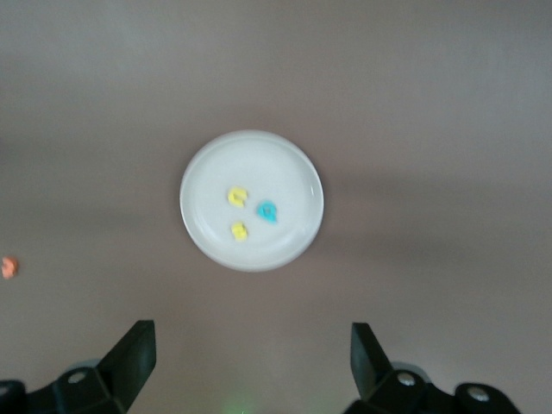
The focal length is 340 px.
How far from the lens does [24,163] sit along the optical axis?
468 millimetres

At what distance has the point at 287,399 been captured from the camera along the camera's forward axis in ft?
1.995

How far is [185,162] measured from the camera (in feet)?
1.542

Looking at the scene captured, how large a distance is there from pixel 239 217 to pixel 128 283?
214 mm

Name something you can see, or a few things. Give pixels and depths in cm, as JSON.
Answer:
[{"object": "beige plate", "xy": [203, 168], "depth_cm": 45.9}, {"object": "orange letter", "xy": [9, 267], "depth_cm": 51.3}]

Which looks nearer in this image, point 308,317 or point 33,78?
point 33,78

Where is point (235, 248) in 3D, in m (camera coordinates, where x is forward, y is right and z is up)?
(0.505, -0.064, -0.061)

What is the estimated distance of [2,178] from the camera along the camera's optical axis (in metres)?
0.475

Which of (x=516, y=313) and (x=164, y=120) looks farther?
(x=516, y=313)

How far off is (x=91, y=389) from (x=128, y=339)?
0.029 m

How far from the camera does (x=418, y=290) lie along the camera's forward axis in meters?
0.538

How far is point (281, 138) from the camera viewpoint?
46.1 cm

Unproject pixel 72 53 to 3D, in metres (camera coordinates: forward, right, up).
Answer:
(0.424, -0.264, 0.199)

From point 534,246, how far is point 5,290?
0.841 m

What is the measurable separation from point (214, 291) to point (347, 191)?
26.2cm

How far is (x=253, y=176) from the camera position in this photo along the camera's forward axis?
0.472m

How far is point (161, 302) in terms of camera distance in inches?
21.35

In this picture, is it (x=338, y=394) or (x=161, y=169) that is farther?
(x=338, y=394)
